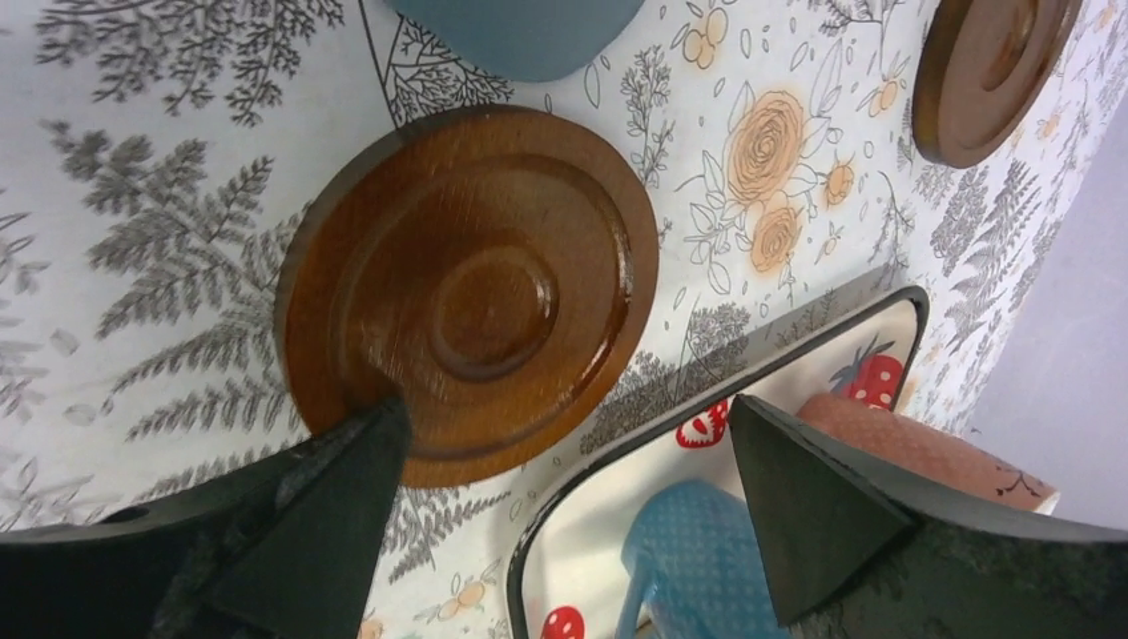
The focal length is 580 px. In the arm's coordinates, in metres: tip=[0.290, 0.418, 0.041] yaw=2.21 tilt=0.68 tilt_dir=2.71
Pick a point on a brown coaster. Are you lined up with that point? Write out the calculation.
Brown coaster: pixel (471, 269)
Going straight down, the gripper lands at: (514, 349)
Offset right in the picture ≈ -0.011 m
Offset up in the picture ≈ 0.029 m
Picture right, in the arm's axes = (cos(yaw), sin(yaw)) = (cos(2.21), sin(2.21)) = (-0.597, 0.803)
Picture up, in the arm's axes = (-sin(yaw), cos(yaw)) = (-0.803, -0.597)
Move = offset right × picture right + offset up × picture up = -0.011 × (-0.597, 0.803) + 0.029 × (-0.803, -0.597) = (-0.017, -0.026) m
Goal = tip + move = (0.290, 0.418) + (-0.017, -0.026) = (0.273, 0.392) m
Length of the move = √((-0.017)² + (-0.026)²) = 0.031 m
Lined up (within 0.02 m)? 0.031 ≥ 0.02, so no
